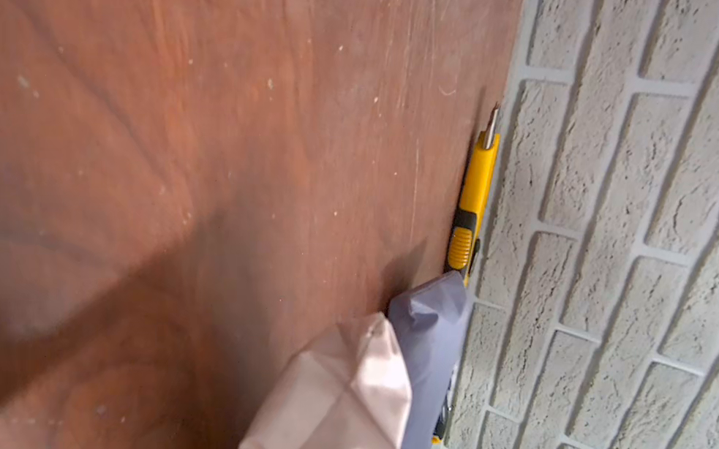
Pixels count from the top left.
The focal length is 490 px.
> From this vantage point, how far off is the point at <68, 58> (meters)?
0.075 m
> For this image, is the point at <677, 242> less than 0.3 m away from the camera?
no
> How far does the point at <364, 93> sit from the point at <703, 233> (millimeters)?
450 mm
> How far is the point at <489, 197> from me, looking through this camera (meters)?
0.583 m
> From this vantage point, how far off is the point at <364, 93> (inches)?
7.6 in
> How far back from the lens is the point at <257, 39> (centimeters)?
12.2 cm
